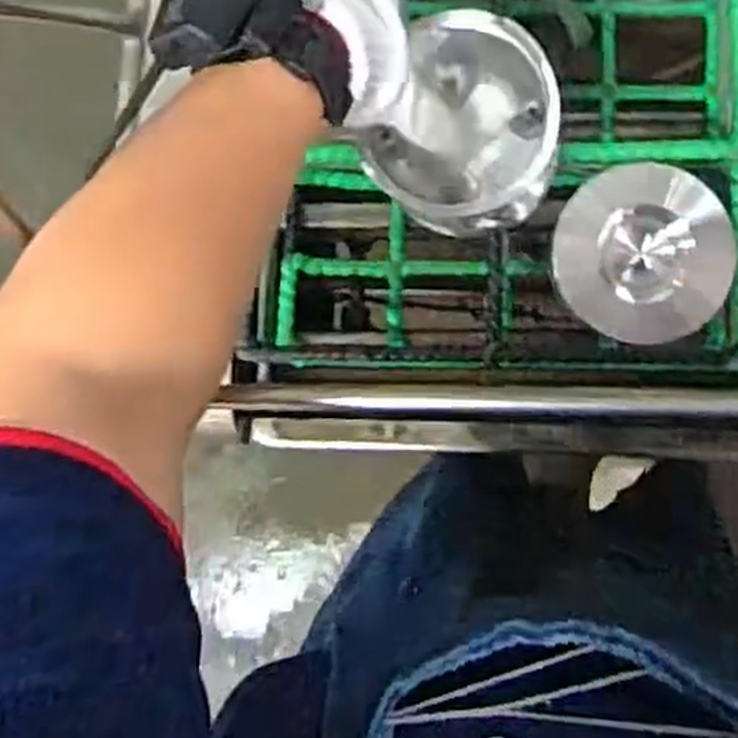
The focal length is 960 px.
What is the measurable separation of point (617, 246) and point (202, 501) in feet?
3.003

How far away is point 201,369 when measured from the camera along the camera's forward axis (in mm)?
366

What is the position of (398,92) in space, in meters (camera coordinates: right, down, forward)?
(0.015, -0.138, 0.471)

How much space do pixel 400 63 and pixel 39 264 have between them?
0.209 metres

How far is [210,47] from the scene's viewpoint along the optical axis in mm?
371

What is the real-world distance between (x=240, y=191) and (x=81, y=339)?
9.3 centimetres

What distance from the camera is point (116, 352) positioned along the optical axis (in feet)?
1.105

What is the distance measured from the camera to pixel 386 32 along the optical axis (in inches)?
17.99

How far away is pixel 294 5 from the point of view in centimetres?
39.8

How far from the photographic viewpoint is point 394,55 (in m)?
0.461

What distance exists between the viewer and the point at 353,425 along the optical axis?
2.362ft

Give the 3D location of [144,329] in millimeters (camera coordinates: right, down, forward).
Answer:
(-77, -15, 347)

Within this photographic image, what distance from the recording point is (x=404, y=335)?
2.281ft

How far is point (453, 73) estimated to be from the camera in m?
0.527

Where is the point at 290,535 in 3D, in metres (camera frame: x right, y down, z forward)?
(-0.106, 0.229, 1.413)
